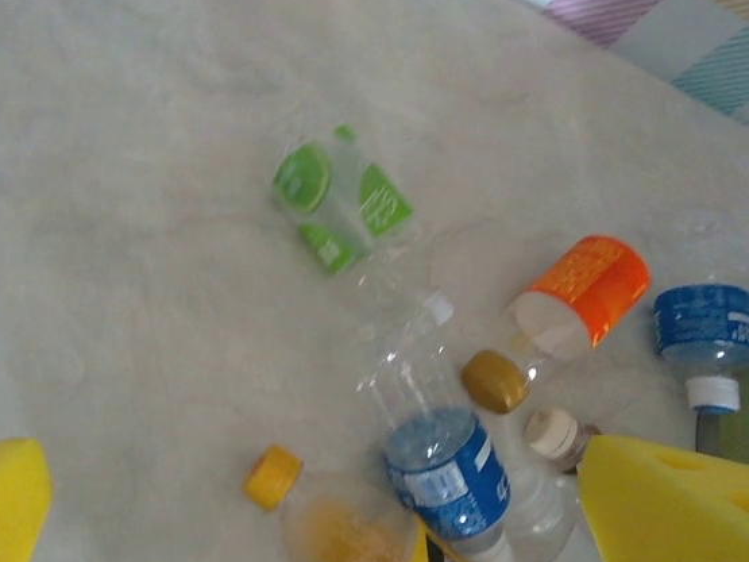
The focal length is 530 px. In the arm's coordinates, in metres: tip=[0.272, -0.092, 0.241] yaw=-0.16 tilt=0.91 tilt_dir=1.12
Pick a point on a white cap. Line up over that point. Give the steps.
White cap: pixel (714, 395)
Going straight down, the gripper lands at: (168, 484)
Gap right in the image ~ 0.373 m
Gap up in the image ~ 0.058 m
Image right, in the arm's axes = (cos(yaw), sin(yaw)) = (cos(-0.16), sin(-0.16)) = (0.987, -0.159)
Image up, in the arm's axes = (-sin(yaw), cos(yaw)) = (0.159, 0.987)
Move = gap right * image right + gap up * image up = 0.373 * (0.987, -0.159) + 0.058 * (0.159, 0.987) = (0.377, -0.002) m
Goal = tip + move = (0.272, -0.092) + (0.377, -0.002) = (0.649, -0.094) m
Distance to move = sqrt(0.377**2 + (-0.002)**2) = 0.377 m
Lined up before the move (within 0.02 m)? 0.377 >= 0.02, so no
